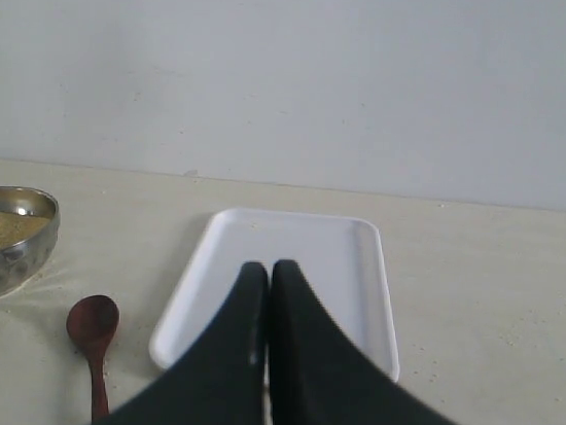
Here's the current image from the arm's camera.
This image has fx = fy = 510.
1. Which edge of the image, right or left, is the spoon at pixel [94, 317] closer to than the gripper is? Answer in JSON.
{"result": "left"}
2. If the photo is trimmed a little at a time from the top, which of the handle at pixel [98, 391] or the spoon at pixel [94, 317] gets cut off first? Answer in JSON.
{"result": "the spoon"}
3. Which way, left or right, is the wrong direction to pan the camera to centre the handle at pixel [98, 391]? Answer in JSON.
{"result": "right"}
